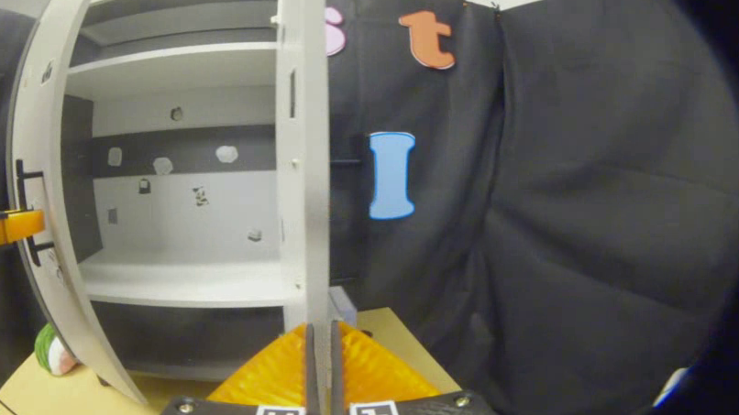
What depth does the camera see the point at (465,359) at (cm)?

Looks like 96 centimetres.

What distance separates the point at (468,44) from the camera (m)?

Looks like 0.84 metres.

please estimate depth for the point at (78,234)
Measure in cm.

Depth: 36 centimetres.

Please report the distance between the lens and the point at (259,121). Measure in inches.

Looks like 21 inches.

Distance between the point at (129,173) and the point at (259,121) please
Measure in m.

The distance is about 0.31 metres.

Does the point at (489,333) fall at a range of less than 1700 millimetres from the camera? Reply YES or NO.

YES

